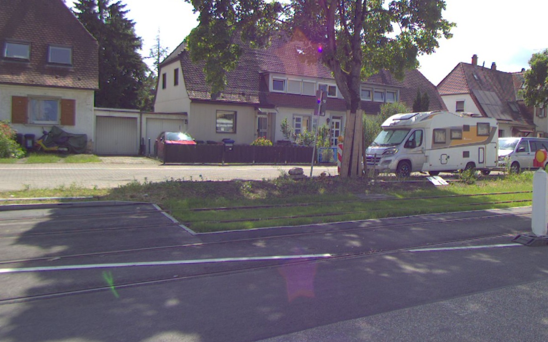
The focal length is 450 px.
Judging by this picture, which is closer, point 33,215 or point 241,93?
point 33,215

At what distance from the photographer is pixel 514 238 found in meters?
7.23

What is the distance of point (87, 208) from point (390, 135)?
41.3ft

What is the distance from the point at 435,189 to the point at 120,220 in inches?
391

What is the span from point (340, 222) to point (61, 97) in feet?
69.6

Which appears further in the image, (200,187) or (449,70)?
(449,70)

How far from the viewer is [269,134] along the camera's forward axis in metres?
30.5

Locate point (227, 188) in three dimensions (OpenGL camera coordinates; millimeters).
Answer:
(-1197, -431, -12119)

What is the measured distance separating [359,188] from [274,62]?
21.0m

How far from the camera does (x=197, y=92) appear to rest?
28.2 m

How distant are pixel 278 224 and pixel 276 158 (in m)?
16.1

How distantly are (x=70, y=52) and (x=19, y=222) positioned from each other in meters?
20.8

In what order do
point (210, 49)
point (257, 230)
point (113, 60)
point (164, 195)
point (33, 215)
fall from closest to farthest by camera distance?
point (257, 230) < point (33, 215) < point (164, 195) < point (210, 49) < point (113, 60)

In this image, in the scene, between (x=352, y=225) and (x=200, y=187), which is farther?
(x=200, y=187)

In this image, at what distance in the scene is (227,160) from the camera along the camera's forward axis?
23.3m

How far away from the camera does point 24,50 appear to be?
25.3m

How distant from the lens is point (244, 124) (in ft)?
97.0

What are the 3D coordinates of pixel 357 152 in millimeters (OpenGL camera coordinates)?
(2939, 611, -15578)

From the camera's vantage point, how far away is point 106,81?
63.6 metres

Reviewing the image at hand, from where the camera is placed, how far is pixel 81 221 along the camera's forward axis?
327 inches

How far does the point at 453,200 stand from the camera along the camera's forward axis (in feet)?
39.6

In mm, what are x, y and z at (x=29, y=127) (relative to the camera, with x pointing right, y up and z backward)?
(-12614, 2190, -24766)

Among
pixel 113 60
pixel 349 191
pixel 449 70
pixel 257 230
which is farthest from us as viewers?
pixel 113 60
